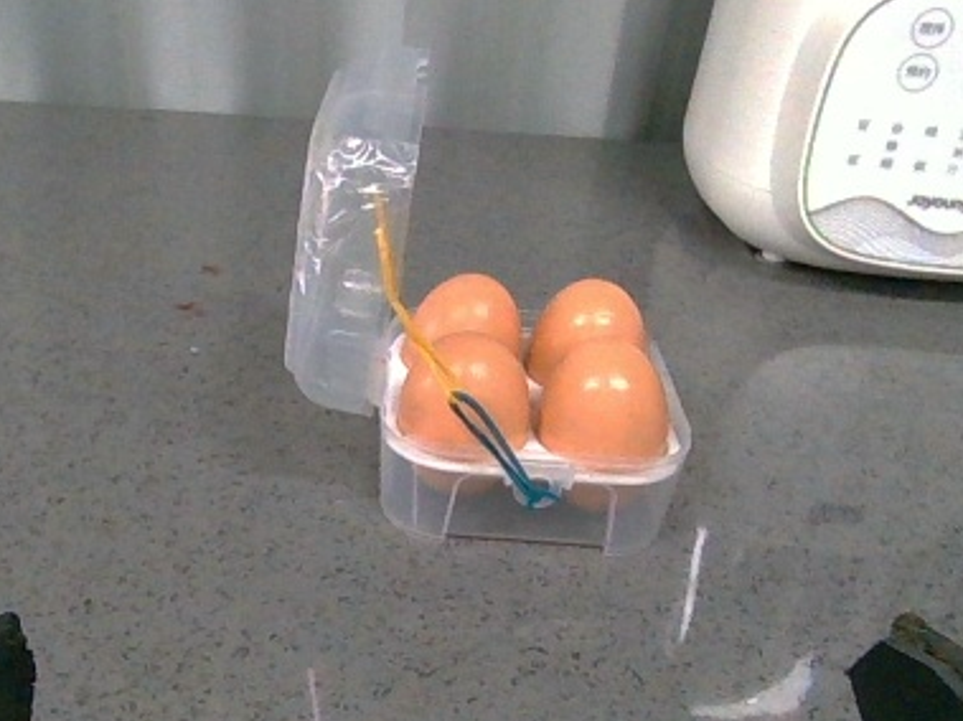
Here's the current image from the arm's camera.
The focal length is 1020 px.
the egg near (x=585, y=310) lateral offset ... right by 7.0 centimetres
